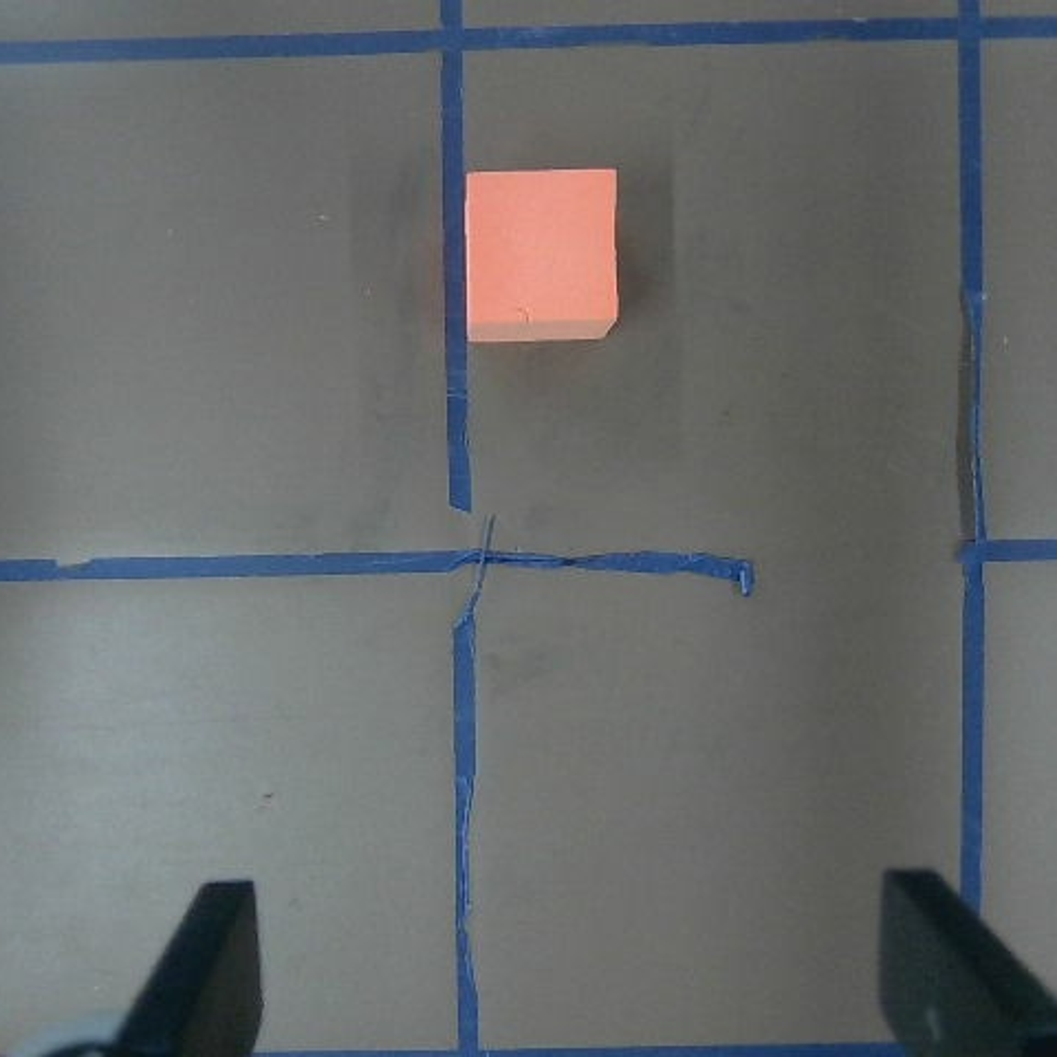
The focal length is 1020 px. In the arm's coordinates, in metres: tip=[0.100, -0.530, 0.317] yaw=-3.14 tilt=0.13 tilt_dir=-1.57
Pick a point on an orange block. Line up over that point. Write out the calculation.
Orange block: pixel (542, 285)
Going straight down, the gripper lands at: (519, 670)
Error right in the image: about 0.011 m
Error up in the image: about 0.163 m
Image right, in the arm's axes = (cos(yaw), sin(yaw)) = (cos(-3.14), sin(-3.14)) = (-1.000, -0.002)
Image up, in the arm's axes = (-sin(yaw), cos(yaw)) = (0.002, -1.000)
Move = error right * image right + error up * image up = 0.011 * (-1.000, -0.002) + 0.163 * (0.002, -1.000) = (-0.011, -0.163) m
Goal = tip + move = (0.100, -0.530) + (-0.011, -0.163) = (0.089, -0.693) m
Distance to move = sqrt((-0.011)^2 + (-0.163)^2) = 0.163 m
Already lined up (within 0.02 m)? 0.163 >= 0.02, so no
